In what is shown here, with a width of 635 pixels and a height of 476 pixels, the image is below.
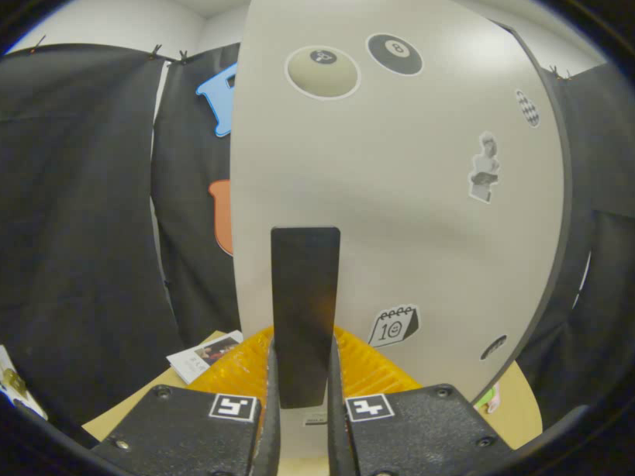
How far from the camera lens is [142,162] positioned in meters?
0.762

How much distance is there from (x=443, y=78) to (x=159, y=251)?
1.083 metres

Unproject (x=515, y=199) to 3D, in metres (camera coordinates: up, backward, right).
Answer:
(0.039, -0.175, 0.179)

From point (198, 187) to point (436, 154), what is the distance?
33.47 inches

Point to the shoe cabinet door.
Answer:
[417, 205]

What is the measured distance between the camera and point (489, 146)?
6.47 inches

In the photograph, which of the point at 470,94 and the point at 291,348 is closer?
the point at 291,348

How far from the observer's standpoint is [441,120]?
15.8 cm

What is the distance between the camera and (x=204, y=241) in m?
0.853

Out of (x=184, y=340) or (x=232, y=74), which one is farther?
(x=184, y=340)

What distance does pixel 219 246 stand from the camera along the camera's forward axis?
0.843 m

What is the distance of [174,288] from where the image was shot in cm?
93.4

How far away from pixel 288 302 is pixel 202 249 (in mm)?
842

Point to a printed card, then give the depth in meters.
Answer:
[204, 353], 0.582 meters

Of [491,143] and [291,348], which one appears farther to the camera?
[491,143]

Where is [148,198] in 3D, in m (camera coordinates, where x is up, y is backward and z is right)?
(0.174, -0.808, -0.644)

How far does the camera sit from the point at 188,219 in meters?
0.850

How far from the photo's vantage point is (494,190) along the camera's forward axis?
17.3cm

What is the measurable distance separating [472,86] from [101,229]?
102.8 centimetres

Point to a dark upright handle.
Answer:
(305, 298)
